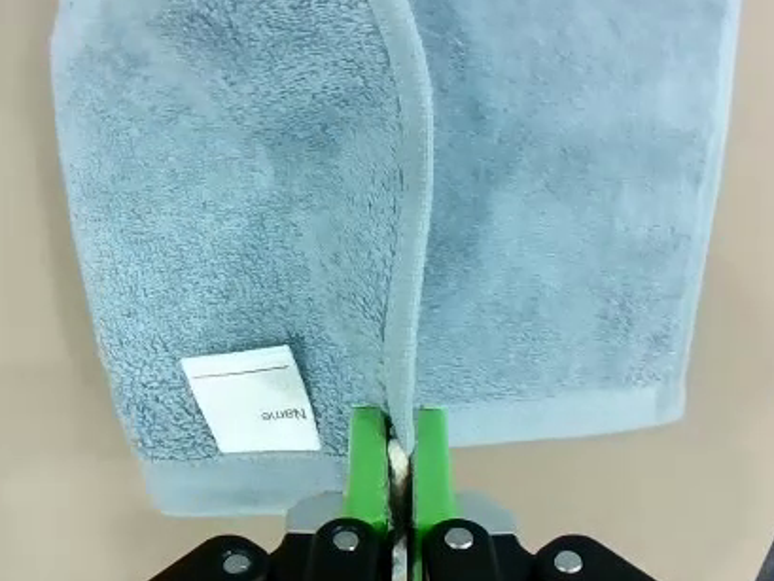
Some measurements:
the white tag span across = 3.5 centimeters
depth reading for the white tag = 21.1 centimeters
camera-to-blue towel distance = 16.0 centimeters
